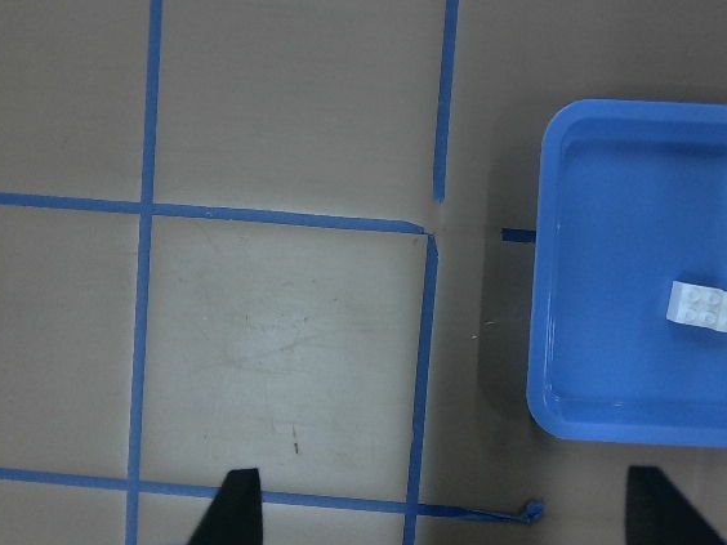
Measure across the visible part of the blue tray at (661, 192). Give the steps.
Real size ≈ 26.3 cm
Opposite edges: (667, 444), (682, 105)
Apparent size = √((682 - 667)² + (444 - 105)²) = 339 px
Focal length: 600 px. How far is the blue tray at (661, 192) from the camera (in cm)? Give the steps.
Distance from the camera = focal length × real size / apparent size = 600 × 26.3 / 339 = 46.5 cm
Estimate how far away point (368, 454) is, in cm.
50.9
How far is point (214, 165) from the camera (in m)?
0.496
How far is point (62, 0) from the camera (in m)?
0.489
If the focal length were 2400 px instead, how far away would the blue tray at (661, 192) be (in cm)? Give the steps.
Distance from the camera = focal length × real size / apparent size = 2400 × 26.3 / 339 = 186.2 cm
